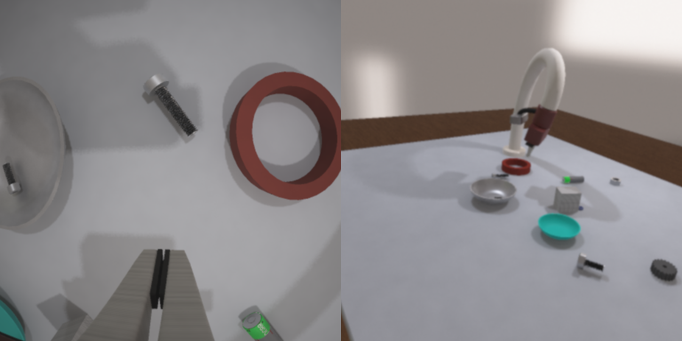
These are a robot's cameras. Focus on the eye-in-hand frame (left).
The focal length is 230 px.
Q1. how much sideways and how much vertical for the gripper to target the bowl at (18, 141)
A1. 14.5 centimetres left / 3.6 centimetres up.

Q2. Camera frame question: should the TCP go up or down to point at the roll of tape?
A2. Up.

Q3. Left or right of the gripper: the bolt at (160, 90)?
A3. Left.

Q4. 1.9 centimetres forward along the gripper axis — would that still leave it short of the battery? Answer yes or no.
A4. Yes.

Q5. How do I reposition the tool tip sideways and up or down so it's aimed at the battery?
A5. 8.2 centimetres right / 13.3 centimetres down.

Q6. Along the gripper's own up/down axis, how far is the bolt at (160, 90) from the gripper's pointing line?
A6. 7.0 centimetres up.

